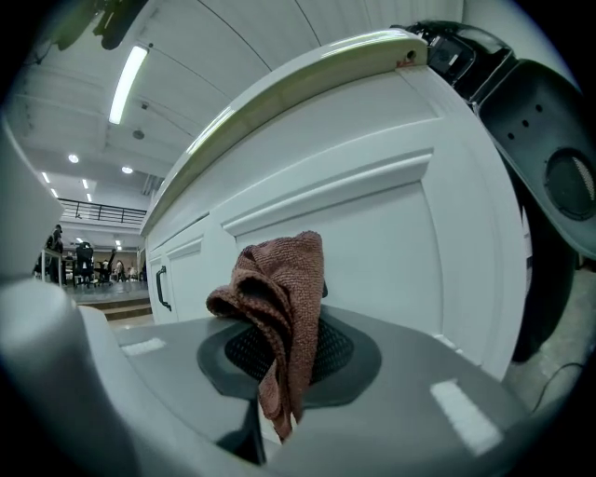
Prompt: Please determine whether the reddish-brown knitted cloth at pixel (280, 307) is closer to the camera than the spot at (237, 149).
Response: Yes.

Prompt: In this image, which is closer: the spot at (344, 153) or the spot at (206, 136)?
Response: The spot at (344, 153).

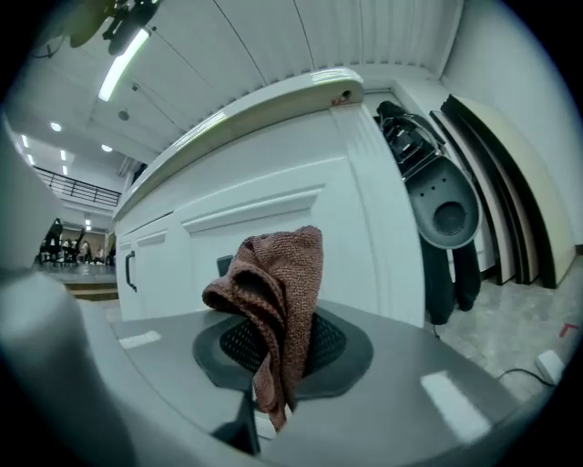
Prompt: Please determine whether the spot at (184, 121) is closer to the camera than the cloth at pixel (274, 293).
Response: No.

Prompt: In this image, which is closer: the spot at (254, 151) or the spot at (410, 258)?
Response: The spot at (410, 258).

